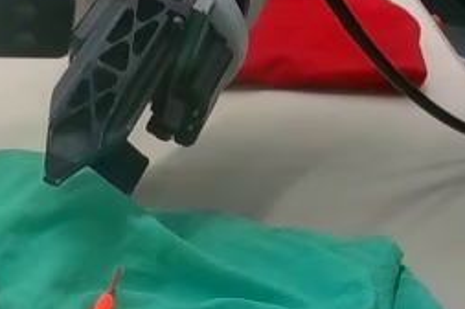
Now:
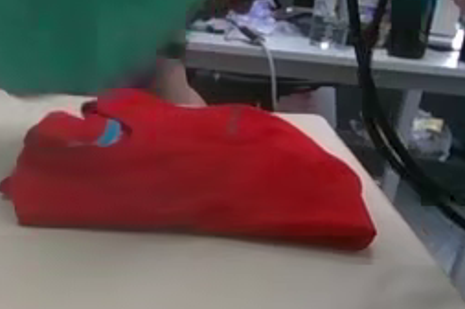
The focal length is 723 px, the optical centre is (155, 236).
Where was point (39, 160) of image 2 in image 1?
hidden
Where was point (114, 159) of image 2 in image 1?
hidden
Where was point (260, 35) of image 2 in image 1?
out of view
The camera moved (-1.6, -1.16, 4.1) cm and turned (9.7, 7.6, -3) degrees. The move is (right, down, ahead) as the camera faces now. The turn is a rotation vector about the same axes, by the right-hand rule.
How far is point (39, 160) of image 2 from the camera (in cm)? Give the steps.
Match in image 1: hidden, so can't triangulate
Estimated depth ≈ 45.6 cm
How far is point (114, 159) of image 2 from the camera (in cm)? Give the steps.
Match in image 1: hidden, so can't triangulate
Estimated depth ≈ 45.7 cm
